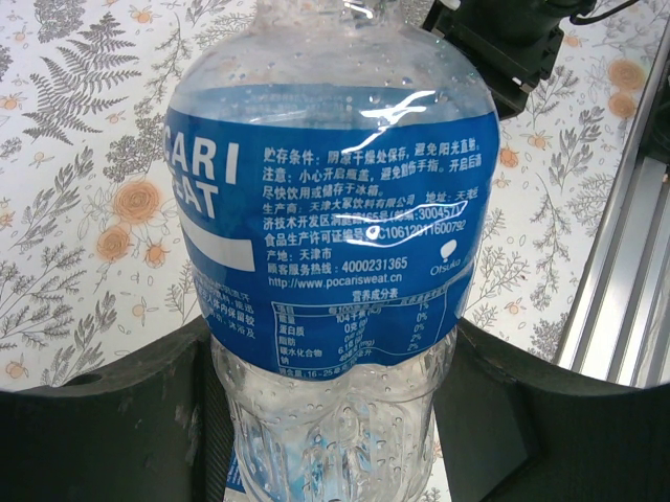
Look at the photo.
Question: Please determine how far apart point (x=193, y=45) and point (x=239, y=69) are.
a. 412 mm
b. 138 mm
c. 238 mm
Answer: a

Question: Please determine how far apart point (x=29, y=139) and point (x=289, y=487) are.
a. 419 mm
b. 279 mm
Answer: a

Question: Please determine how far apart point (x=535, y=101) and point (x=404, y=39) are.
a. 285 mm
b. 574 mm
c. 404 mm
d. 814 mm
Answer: c

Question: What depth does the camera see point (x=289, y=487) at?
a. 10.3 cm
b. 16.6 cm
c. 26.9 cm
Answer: a

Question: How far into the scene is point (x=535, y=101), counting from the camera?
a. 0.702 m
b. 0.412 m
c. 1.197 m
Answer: b

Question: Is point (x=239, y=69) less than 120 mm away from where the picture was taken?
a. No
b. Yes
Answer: b

